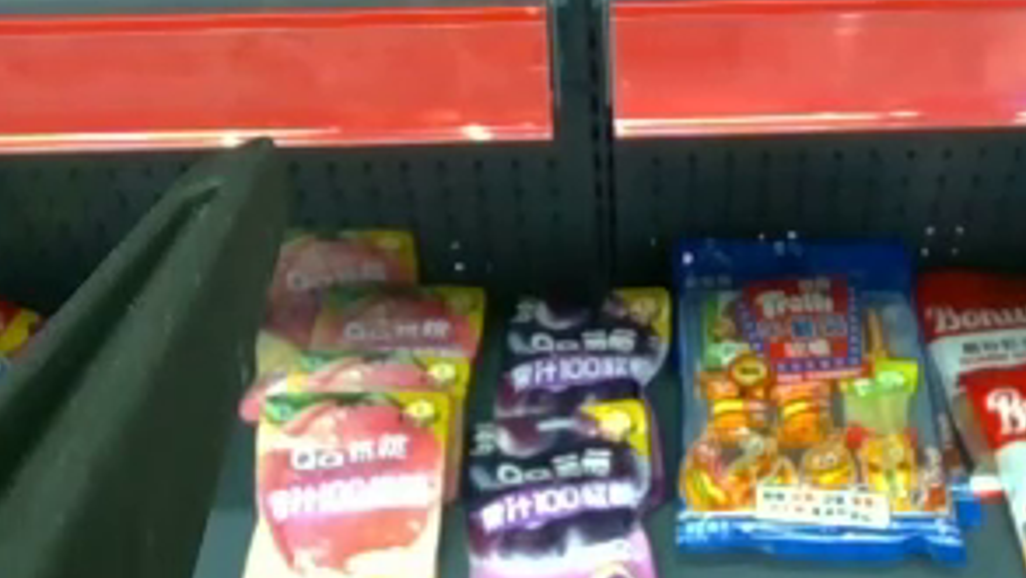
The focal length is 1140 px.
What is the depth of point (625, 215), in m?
0.777
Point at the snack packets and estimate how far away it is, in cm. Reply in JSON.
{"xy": [796, 411], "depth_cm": 68.8}
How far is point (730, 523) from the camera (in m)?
0.638
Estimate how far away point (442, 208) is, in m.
0.764
